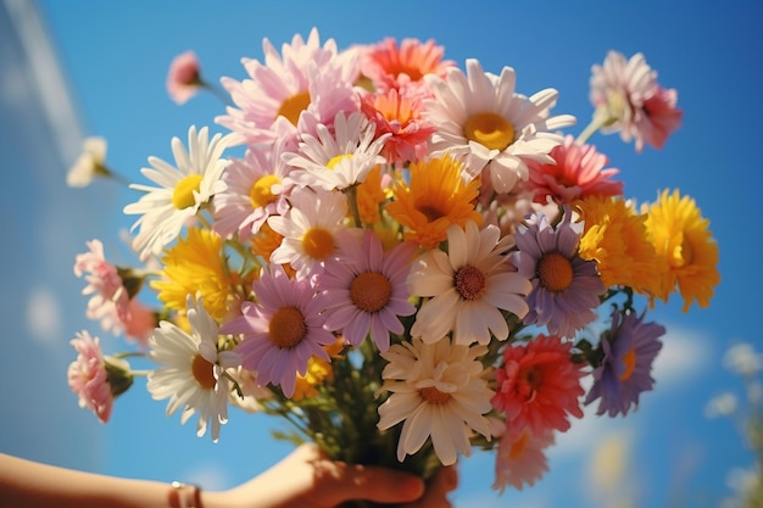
A gripper closing on the purple daisy near [280, 329] needs an opening of about 0.051 m.
The white chrysanthemum near [491, 123] measures 0.066 m across.
A ruler laid along the pink daisy near [290, 89] would read about 0.074 m.
By my estimate, the bouquet of flowers near [395, 258] is 0.517 m from the camera.
The depth of the pink daisy near [290, 89] is 0.577 m.
Tip to tip, the lavender aster near [557, 275] measures about 0.056 m.
